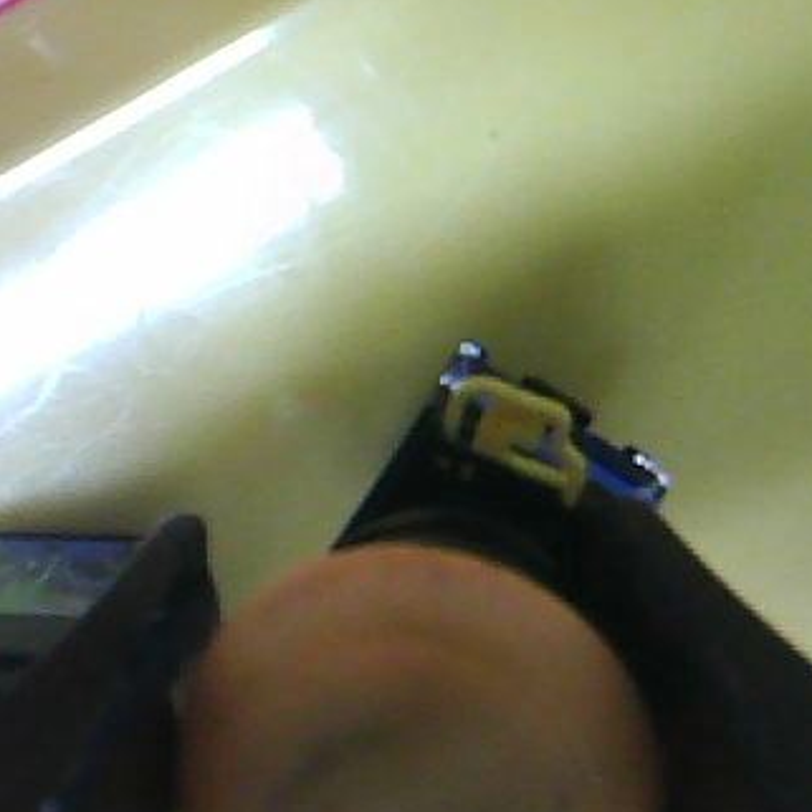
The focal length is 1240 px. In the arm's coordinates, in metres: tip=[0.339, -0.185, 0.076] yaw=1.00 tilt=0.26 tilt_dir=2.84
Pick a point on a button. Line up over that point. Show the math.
Button: pixel (426, 727)
Going straight down, the gripper lands at: (422, 611)
Gap right in the image ≈ 0.002 m
Gap up in the image ≈ 0.006 m (measured parallel to the ground, though from here the point appears below the landing spot)
Image right, in the arm's axes = (cos(yaw), sin(yaw)) = (cos(1.00), sin(1.00)) = (0.540, 0.841)
Image up, in the arm's axes = (-sin(yaw), cos(yaw)) = (-0.841, 0.540)
Move = gap right × image right + gap up × image up = 0.002 × (0.540, 0.841) + 0.006 × (-0.841, 0.540) = (-0.004, 0.005) m
Target = tip + move = (0.339, -0.185) + (-0.004, 0.005) = (0.335, -0.180) m
Distance to move = √((-0.004)² + 0.005²) = 0.006 m
Lined up to begin with (within 0.02 m)? 0.006 < 0.02, so yes
